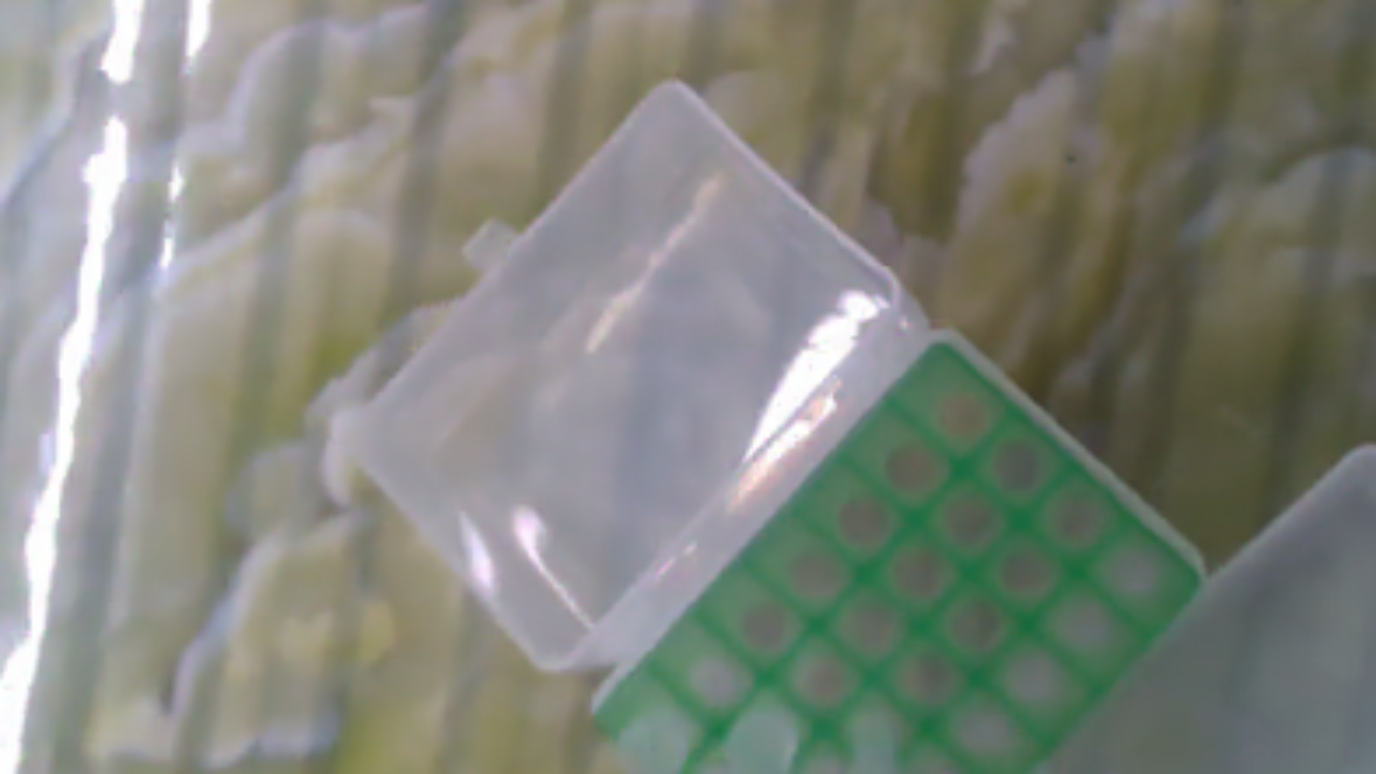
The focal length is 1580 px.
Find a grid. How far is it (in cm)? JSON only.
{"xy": [950, 590], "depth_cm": 35.9}
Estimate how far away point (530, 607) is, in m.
0.494
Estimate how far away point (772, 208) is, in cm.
48.7
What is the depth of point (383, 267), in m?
0.490
